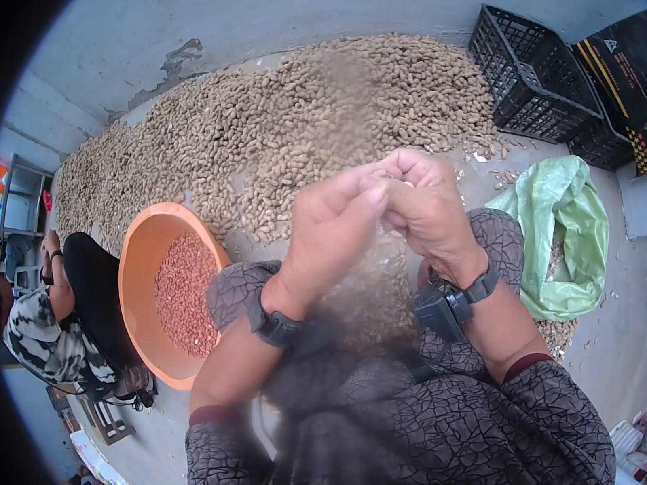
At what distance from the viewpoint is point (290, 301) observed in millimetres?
192

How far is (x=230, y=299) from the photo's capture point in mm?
258

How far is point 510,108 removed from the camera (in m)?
0.493

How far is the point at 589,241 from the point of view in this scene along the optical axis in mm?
358

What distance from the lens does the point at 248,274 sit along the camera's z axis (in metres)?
0.278

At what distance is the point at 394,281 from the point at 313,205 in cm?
49.7

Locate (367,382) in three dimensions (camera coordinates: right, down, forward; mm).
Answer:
(54, 193, 301)

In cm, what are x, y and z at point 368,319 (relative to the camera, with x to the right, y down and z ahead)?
(11.0, 19.3, 59.6)

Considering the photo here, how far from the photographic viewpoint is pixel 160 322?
707 millimetres

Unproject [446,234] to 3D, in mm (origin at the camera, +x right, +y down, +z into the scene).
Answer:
(93, -6, 174)

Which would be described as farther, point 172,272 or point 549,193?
point 172,272

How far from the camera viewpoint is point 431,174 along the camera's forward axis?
0.610 feet

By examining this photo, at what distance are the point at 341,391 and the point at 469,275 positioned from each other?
233 mm

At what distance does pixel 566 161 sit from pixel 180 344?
1.204m

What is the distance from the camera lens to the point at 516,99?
1.470ft

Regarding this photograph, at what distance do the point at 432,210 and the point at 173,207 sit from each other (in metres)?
0.631

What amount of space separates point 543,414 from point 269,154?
0.837m

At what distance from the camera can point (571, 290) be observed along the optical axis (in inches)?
14.56

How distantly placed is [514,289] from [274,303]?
0.968 feet
